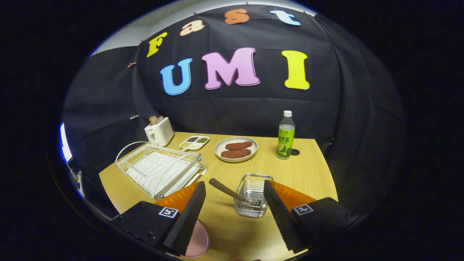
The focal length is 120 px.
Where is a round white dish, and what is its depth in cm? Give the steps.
Position in the image: (219, 148)
Opposite edges: (214, 149), (257, 149)
Size in the image = 257 − 214 = 43 px
Actual size ≈ 19.6 cm
Depth = focal length × actual size ÷ size in the image = 120 × 19.6 ÷ 43 = 54.7 cm
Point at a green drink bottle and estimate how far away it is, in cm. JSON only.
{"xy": [286, 135], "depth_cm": 39.8}
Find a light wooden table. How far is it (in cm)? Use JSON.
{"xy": [304, 170], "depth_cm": 35.7}
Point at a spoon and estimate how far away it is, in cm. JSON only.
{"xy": [232, 193], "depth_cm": 20.5}
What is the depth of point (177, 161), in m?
0.482
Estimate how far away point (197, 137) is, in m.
0.694
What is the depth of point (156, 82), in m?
0.745
